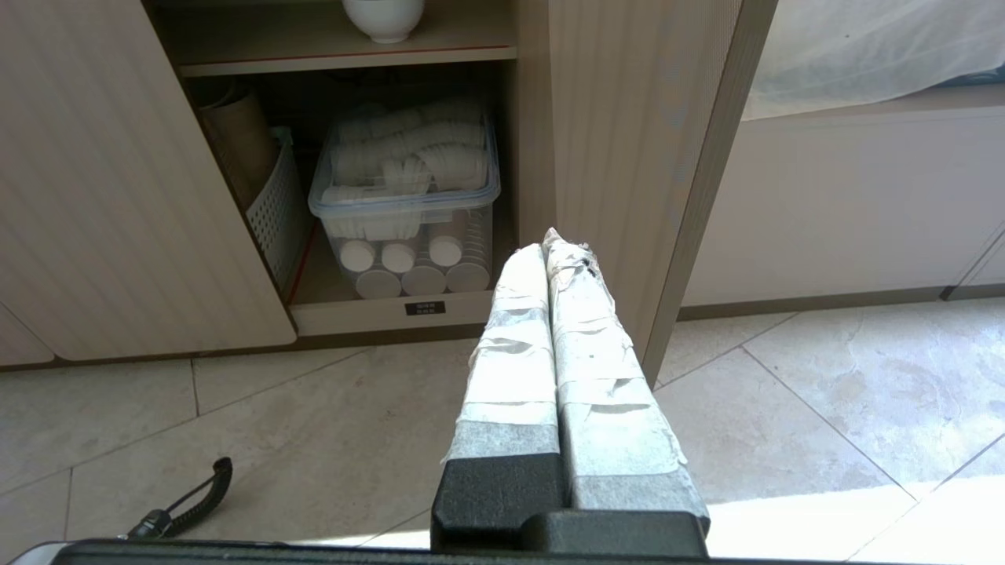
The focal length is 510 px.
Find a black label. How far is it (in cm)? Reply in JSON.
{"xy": [417, 308], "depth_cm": 89.4}
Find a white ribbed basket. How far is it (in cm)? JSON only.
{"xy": [277, 210], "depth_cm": 91.0}
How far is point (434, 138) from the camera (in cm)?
93.5
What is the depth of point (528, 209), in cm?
70.8
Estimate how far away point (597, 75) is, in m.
0.353
